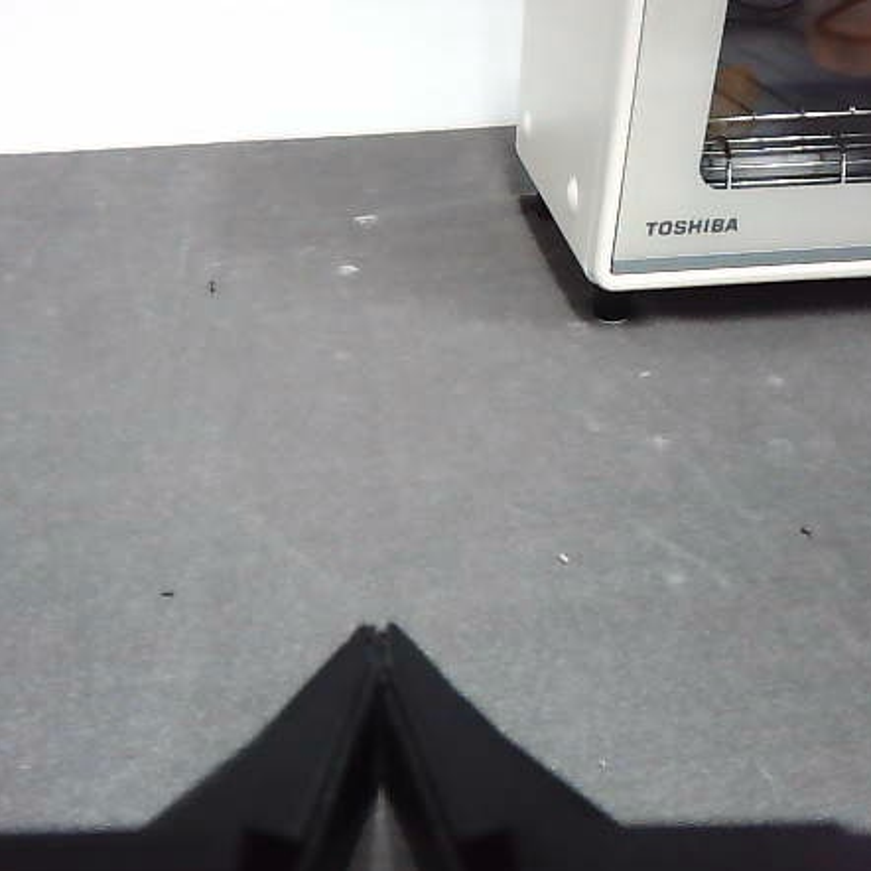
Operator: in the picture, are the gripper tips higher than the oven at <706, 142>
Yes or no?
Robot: No
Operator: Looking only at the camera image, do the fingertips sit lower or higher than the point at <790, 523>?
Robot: Lower
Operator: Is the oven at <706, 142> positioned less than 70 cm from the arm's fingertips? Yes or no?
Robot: Yes
